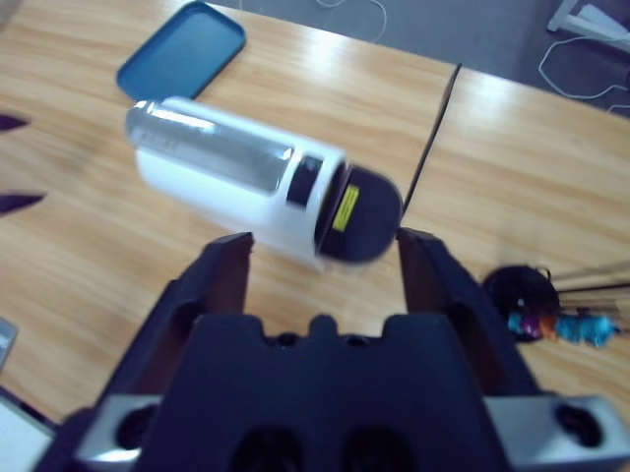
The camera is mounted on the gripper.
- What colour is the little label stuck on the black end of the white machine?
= Yellow
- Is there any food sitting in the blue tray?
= No, the blue tray is empty.
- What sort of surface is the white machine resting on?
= A light wooden tabletop
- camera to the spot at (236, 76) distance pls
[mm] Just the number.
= 545
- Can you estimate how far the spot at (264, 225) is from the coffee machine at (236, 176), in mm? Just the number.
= 52
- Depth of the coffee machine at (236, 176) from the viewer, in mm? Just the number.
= 264
